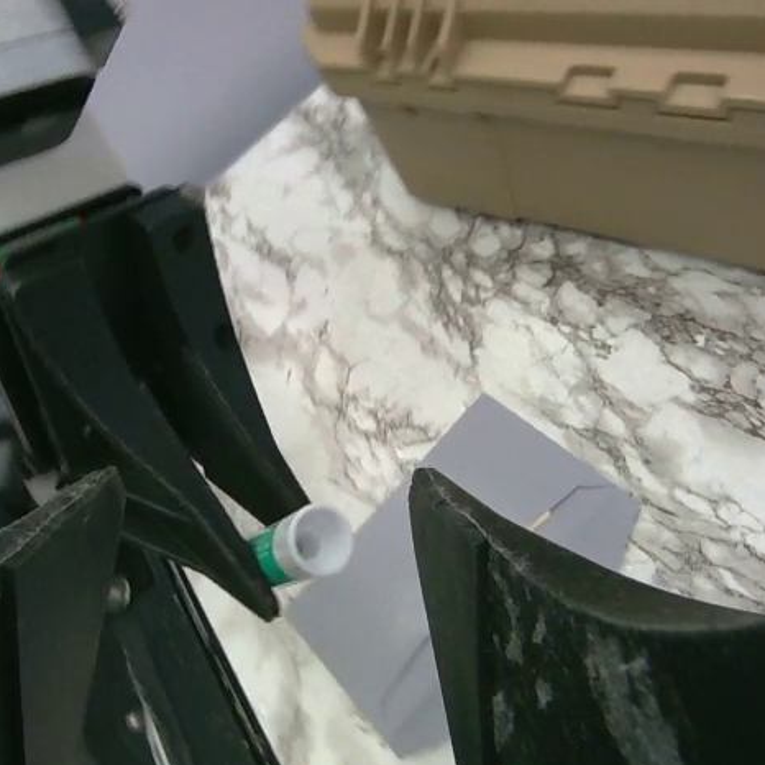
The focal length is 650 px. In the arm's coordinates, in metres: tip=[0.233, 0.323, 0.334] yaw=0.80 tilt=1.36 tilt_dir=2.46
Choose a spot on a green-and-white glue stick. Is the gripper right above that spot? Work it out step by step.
Green-and-white glue stick: at (307, 545)
Where the gripper would land: (314, 517)
Gap right in the image ≈ -0.005 m
Gap up in the image ≈ -0.006 m
Image right, in the arm's axes = (cos(yaw), sin(yaw)) = (cos(0.80), sin(0.80)) = (0.697, 0.717)
Image up, in the arm's axes = (-sin(yaw), cos(yaw)) = (-0.717, 0.697)
Move = gap right × image right + gap up × image up = -0.005 × (0.697, 0.717) + (-0.006) × (-0.717, 0.697) = (0.001, -0.008) m
New position = tip + move = (0.233, 0.323) + (0.001, -0.008) = (0.234, 0.315) m
Length of the move = √(0.001² + (-0.008)²) = 0.008 m
Lined up (within 0.02 m)? 0.008 < 0.02, so yes
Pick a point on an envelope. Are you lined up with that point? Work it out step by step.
Envelope: at (361, 616)
Where the gripper would land: (314, 517)
Gap right in the image ≈ -0.082 m (measured parallel to the ground, though from here the point appears right of the landing spot)
Gap up in the image ≈ 0.017 m (measured parallel to the ground, though from here the point appears below the landing spot)
Image right, in the arm's axes = (cos(yaw), sin(yaw)) = (cos(0.80), sin(0.80)) = (0.697, 0.717)
Image up, in the arm's axes = (-sin(yaw), cos(yaw)) = (-0.717, 0.697)
Move = gap right × image right + gap up × image up = -0.082 × (0.697, 0.717) + 0.017 × (-0.717, 0.697) = (-0.069, -0.047) m
New position = tip + move = (0.233, 0.323) + (-0.069, -0.047) = (0.164, 0.276) m
Length of the move = √((-0.069)² + (-0.047)²) = 0.083 m
Lined up (within 0.02 m)? 0.083 ≥ 0.02, so no
